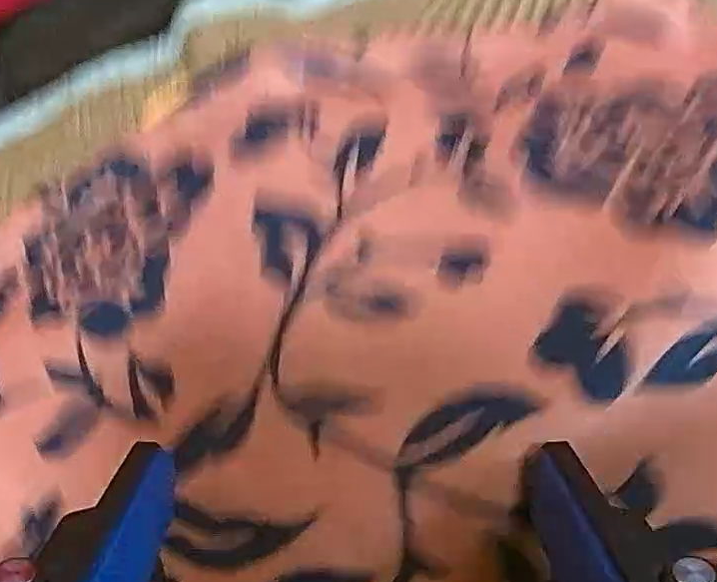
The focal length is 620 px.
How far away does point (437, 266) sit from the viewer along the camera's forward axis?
180 mm

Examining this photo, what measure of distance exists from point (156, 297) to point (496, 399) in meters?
0.108

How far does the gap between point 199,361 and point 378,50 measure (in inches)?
5.89

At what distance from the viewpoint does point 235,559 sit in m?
0.143

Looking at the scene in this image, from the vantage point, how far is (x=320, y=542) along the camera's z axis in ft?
0.465

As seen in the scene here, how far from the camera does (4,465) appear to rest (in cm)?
16.8

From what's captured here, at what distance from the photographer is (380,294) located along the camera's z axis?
0.177m

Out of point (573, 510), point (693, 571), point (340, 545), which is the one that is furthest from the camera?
point (340, 545)

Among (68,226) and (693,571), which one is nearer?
(693,571)

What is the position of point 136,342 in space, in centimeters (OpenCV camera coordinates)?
(-6.8, 1.6, 18.2)

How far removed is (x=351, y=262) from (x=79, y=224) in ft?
0.352

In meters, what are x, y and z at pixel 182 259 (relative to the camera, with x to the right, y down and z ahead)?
(-0.057, -0.010, 0.194)

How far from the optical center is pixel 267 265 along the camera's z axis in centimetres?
18.8

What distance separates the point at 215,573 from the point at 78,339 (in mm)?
91

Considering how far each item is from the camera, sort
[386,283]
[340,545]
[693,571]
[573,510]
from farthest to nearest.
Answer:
[386,283] → [340,545] → [573,510] → [693,571]

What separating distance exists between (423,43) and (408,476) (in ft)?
0.584

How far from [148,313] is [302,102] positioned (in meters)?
0.098

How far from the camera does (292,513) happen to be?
0.147 m

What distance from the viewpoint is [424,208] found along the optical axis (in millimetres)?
193

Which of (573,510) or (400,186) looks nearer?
(573,510)

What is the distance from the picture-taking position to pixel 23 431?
6.82 inches

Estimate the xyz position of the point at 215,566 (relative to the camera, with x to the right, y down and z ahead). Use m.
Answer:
(-0.036, 0.070, 0.143)

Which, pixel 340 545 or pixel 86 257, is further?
pixel 86 257
